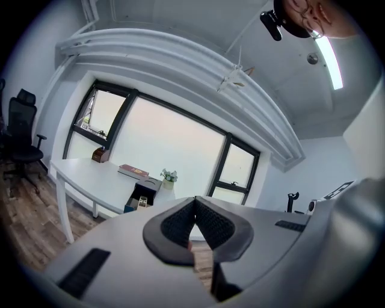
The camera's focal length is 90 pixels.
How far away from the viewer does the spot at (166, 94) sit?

102.6 centimetres or so.

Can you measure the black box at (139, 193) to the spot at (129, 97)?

That's roughly 133.9 centimetres.

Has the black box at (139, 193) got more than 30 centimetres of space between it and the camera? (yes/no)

Yes.

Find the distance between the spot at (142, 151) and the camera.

It's roughly 119.3 centimetres from the lens.

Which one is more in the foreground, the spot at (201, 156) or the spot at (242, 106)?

The spot at (242, 106) sits closer.

